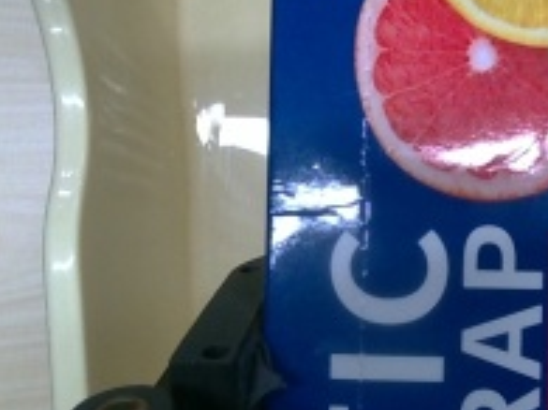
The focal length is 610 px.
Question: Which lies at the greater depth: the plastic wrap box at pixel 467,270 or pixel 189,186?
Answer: pixel 189,186

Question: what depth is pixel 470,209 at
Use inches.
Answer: 3 inches

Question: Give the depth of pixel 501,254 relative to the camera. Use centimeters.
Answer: 8 centimeters

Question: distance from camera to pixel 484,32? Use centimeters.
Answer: 8 centimeters

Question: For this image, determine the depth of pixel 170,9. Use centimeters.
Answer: 34 centimeters

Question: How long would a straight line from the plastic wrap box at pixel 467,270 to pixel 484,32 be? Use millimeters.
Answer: 32 millimeters

